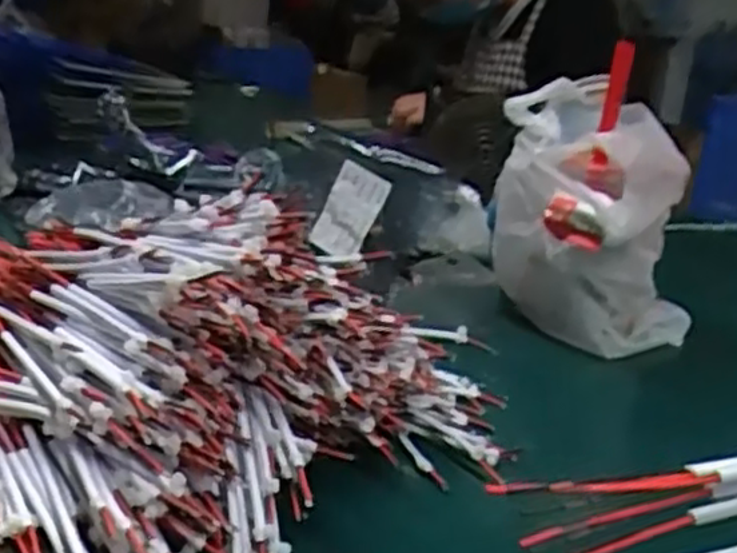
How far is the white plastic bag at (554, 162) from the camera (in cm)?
67.8
